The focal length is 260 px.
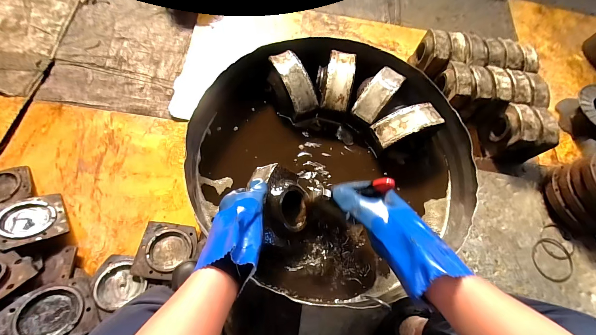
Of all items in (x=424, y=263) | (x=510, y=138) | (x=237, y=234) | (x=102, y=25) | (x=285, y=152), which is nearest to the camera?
(x=424, y=263)

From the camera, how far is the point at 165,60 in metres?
1.120

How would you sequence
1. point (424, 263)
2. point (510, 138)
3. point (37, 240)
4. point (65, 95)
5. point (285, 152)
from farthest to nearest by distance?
point (65, 95) > point (510, 138) > point (37, 240) > point (285, 152) > point (424, 263)

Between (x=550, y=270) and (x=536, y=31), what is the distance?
1.256 meters

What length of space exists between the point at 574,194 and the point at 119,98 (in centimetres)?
165.1

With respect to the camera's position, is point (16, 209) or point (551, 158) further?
point (551, 158)

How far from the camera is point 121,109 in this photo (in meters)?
1.014

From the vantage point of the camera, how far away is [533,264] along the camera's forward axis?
86.5cm

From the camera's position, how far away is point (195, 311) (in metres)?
0.292

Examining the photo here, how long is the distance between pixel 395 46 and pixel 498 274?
3.351 ft

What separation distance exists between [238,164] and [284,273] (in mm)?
246

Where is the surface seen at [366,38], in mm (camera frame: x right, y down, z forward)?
(329, -615, 1252)

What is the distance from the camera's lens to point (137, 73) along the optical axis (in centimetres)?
108.9

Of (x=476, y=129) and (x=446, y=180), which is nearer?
(x=446, y=180)

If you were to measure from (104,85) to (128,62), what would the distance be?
0.137m

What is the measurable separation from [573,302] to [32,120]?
1984 millimetres

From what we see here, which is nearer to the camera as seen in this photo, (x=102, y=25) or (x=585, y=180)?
(x=585, y=180)

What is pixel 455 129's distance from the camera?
0.585 meters

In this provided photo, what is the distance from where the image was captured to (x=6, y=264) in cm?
68.9

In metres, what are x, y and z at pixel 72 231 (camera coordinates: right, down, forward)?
(-0.712, 0.202, 0.837)

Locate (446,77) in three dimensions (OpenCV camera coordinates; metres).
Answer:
(0.567, -0.345, 1.001)

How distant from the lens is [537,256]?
876 mm

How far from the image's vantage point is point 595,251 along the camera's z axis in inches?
34.31
